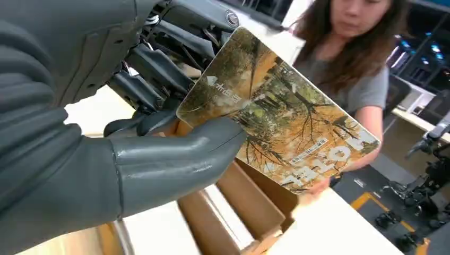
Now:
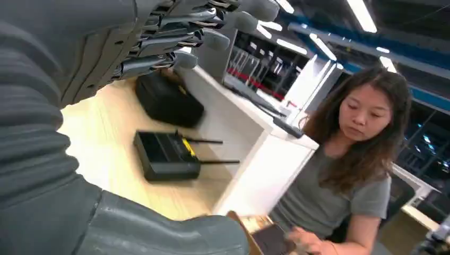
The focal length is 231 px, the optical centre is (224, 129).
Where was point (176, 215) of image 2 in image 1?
hidden
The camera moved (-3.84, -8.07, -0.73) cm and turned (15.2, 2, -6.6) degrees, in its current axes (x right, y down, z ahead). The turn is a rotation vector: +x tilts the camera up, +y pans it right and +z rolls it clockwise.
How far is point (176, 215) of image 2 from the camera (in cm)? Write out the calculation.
Match in image 1: hidden, so can't triangulate
Depth ≈ 44.5 cm
